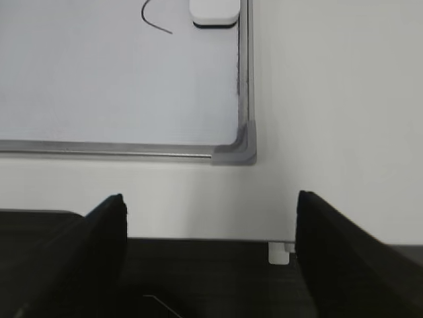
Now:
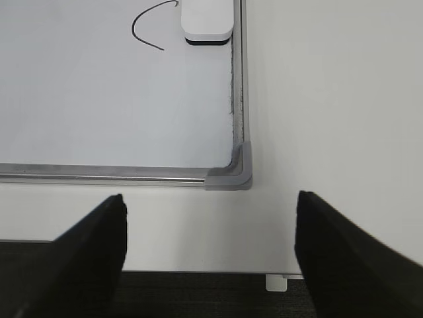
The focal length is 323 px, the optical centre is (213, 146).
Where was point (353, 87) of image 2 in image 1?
[355, 69]
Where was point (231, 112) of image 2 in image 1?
[237, 93]
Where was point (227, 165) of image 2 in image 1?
[233, 142]
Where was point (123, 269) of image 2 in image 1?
[135, 237]
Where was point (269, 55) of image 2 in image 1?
[274, 38]
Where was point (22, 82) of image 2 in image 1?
[38, 63]
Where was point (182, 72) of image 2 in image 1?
[190, 54]
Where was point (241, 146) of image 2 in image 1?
[246, 124]
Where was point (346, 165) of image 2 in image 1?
[346, 144]
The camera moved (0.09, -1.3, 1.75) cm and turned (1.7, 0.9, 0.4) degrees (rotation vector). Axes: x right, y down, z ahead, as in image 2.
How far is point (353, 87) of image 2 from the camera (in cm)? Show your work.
Match in image 1: (355, 69)
Lens distortion: small
With the camera's turn undone = (355, 69) rotated by (-1.7, -0.9, -0.4) degrees = (348, 79)
Parallax in y = 79 - 87 = -8 px, too small to triangulate
Depth by eye ≈ 36.7 cm
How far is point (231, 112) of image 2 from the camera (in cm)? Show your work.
Match in image 1: (237, 93)
Lens distortion: small
With the camera's turn undone = (237, 93) rotated by (-1.7, -0.9, -0.4) degrees = (231, 103)
Parallax in y = 103 - 112 = -9 px, too small to triangulate
Depth by eye ≈ 35.1 cm
